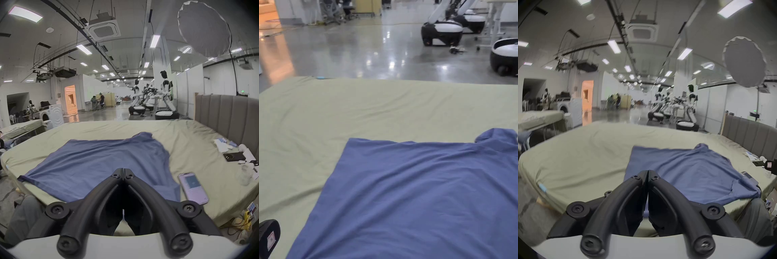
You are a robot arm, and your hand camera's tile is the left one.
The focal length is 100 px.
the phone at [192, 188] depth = 23.3cm
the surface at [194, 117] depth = 113.9cm
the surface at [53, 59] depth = 321.4cm
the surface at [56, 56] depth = 313.7cm
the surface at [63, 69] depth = 462.5cm
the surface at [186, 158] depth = 40.9cm
